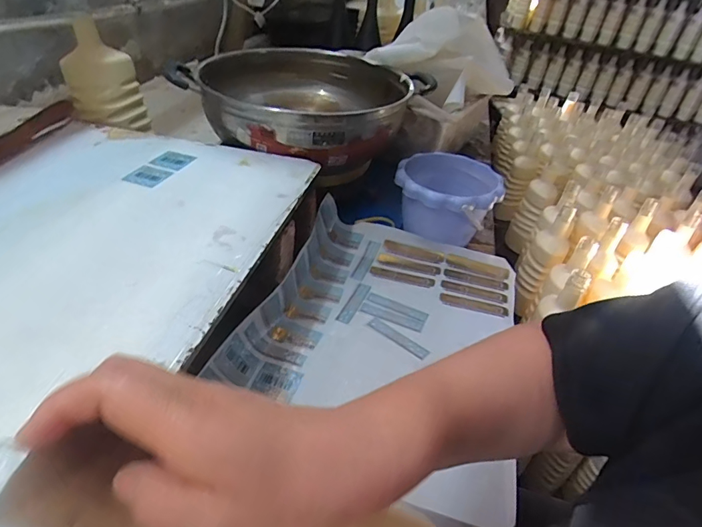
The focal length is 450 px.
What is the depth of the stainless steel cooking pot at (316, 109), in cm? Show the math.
Edges: (166, 68), (399, 127)
True size ≈ 40.4 cm
Apparent size = √((399 - 166)² + (127 - 68)²) = 240 px
Distance = focal length · true size / apparent size = 450 · 40.4 / 240 = 75.8 cm
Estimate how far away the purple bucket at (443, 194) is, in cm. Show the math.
Edges: (394, 181), (504, 181)
True size ≈ 17.6 cm
Apparent size = 504 - 394 = 110 px
Distance = focal length · true size / apparent size = 450 · 17.6 / 110 = 72.0 cm
